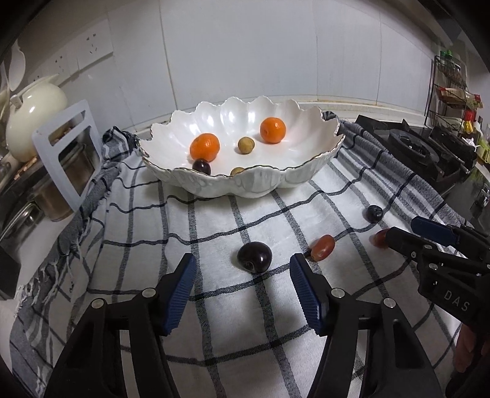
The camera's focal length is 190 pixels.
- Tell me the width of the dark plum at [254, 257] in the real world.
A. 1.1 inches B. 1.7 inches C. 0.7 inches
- A
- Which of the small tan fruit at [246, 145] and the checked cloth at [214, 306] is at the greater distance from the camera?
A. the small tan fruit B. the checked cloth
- A
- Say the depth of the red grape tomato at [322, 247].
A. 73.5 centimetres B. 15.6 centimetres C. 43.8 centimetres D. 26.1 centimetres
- B
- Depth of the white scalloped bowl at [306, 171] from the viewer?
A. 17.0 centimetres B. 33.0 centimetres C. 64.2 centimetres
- A
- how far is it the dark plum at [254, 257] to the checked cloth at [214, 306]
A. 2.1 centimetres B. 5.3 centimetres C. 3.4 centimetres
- B
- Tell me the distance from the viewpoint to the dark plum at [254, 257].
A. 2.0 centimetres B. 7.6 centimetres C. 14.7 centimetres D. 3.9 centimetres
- C
